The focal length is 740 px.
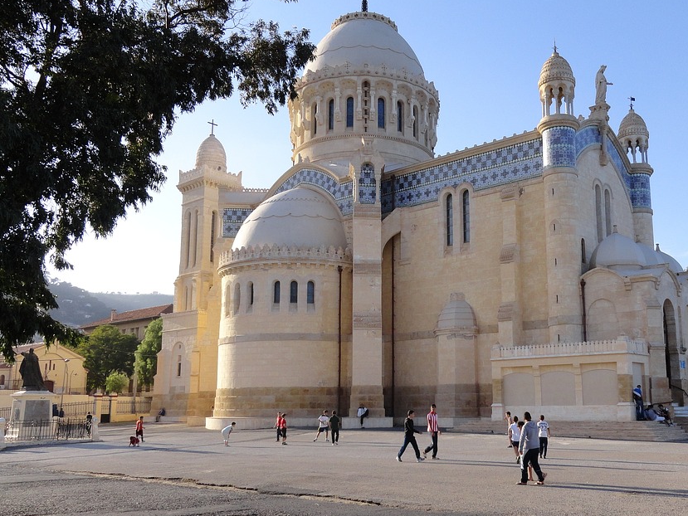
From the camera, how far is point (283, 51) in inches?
534

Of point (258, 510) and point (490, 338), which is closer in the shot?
point (258, 510)

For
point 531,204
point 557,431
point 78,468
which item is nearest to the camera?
point 78,468

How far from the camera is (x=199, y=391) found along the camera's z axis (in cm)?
4308

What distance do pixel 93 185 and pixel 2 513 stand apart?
4.94m

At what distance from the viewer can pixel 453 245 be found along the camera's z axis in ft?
119

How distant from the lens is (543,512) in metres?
9.75

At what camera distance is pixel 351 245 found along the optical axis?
3844 centimetres

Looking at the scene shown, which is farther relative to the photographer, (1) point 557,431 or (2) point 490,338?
(2) point 490,338

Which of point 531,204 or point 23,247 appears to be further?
point 531,204

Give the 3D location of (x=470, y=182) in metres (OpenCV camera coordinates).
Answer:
(6.30, -3.76, 36.16)

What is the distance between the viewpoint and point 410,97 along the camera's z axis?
43.7 metres

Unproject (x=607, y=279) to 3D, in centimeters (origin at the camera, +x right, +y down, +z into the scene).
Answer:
(1137, 90, 3092)

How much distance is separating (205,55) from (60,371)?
2578 inches

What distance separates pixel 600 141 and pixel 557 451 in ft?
65.2

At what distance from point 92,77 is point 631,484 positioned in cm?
1120

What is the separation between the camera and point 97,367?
7039 cm

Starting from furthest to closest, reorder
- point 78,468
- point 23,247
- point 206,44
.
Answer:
point 78,468, point 206,44, point 23,247

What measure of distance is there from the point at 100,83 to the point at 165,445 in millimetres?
17767

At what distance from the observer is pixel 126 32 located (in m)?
11.4

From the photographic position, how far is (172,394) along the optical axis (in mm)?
46150

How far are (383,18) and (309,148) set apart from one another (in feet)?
32.1

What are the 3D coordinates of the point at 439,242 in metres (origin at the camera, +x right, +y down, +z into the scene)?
(4.83, -0.77, 36.88)
